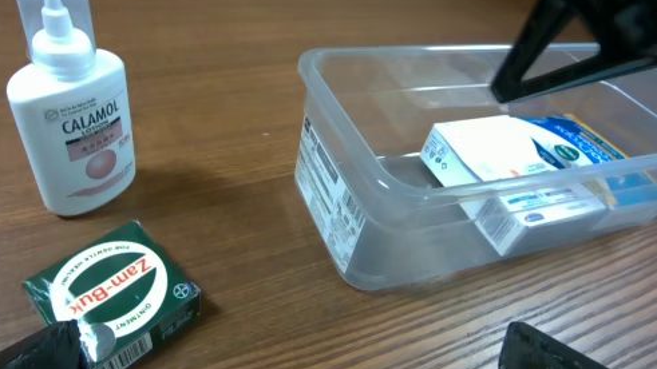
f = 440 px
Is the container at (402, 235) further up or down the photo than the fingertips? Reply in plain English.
In the photo, the container at (402, 235) appears further up.

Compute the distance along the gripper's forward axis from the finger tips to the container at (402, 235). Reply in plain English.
About 12 cm.

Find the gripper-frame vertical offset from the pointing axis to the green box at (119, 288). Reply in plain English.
For the arm to point straight at the green box at (119, 288), its up/down shift in the gripper's frame is 7 cm down.

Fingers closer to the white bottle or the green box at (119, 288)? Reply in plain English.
The answer is the green box.

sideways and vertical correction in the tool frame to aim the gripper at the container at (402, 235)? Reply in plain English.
It's 6 cm right and 5 cm down in the gripper's frame.

